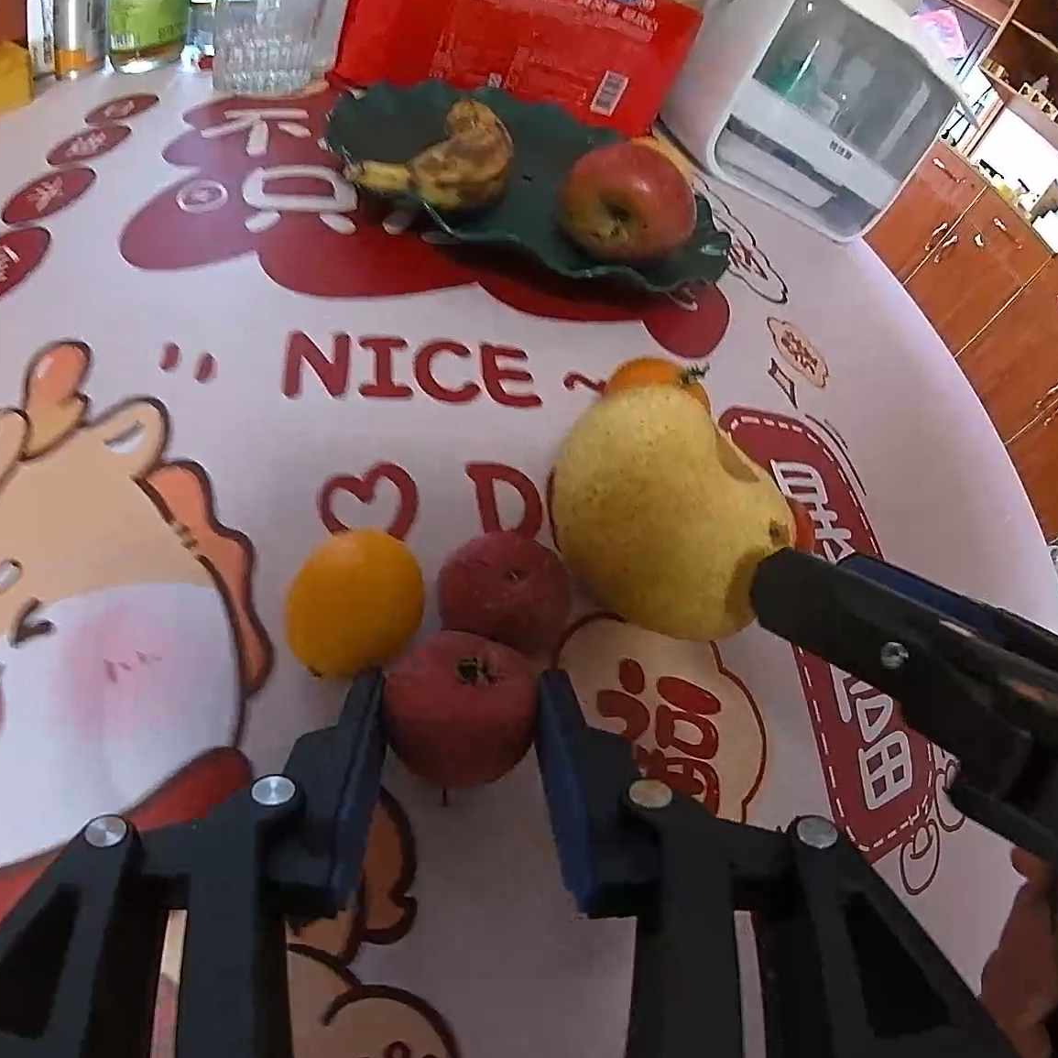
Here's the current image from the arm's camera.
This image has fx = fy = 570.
For a two-finger grasp, how wide is the rough red fruit seen at 463,694?

About 3.0 centimeters across.

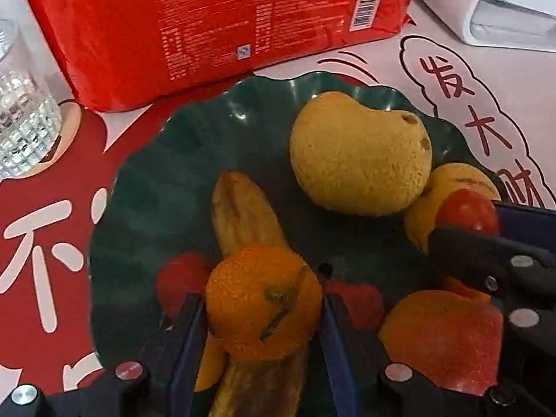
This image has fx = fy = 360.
For a two-finger grasp, how wide is the small orange seen at 261,293?

About 3.6 centimeters across.

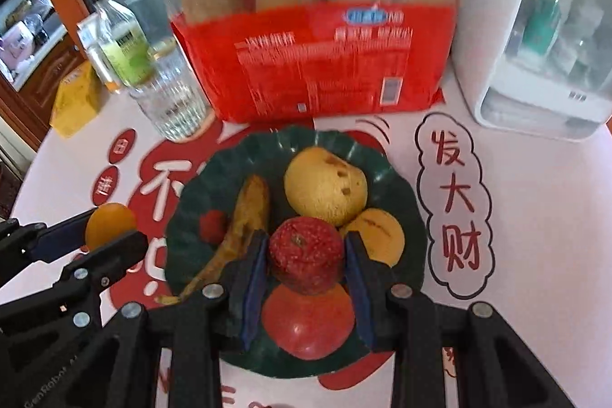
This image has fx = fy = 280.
For a two-finger grasp, how wide is the dark red rough-skinned fruit seen at 306,247?

About 3.0 centimeters across.

